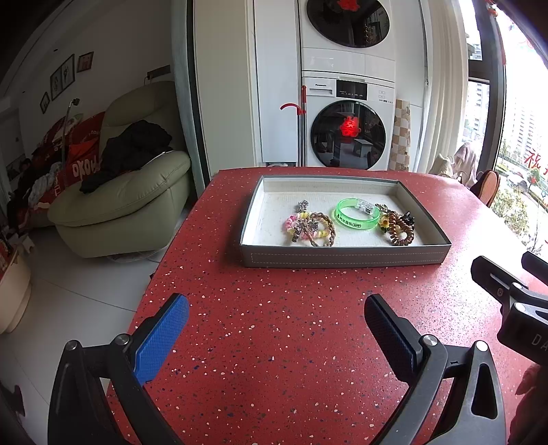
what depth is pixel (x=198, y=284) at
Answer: I'd say 0.242 meters.
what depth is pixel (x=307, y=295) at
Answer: I'd say 0.222 meters.
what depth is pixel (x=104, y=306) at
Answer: I'd say 0.787 meters.
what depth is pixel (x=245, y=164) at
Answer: I'd say 1.033 meters.
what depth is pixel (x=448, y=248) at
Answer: I'd say 0.219 meters.
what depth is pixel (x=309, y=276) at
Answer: I'd say 0.245 meters.
